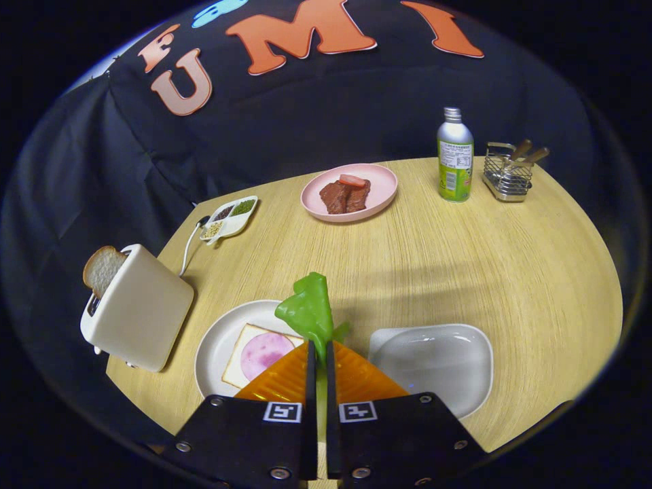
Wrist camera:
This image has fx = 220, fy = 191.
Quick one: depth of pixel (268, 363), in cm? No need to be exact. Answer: Approx. 21 cm.
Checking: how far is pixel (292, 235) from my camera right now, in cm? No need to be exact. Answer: Approx. 43 cm.
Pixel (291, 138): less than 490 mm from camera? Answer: No.
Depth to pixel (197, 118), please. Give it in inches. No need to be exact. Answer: Approx. 23 in.
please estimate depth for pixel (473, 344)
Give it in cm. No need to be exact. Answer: Approx. 18 cm.
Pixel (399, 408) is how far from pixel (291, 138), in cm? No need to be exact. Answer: Approx. 73 cm.
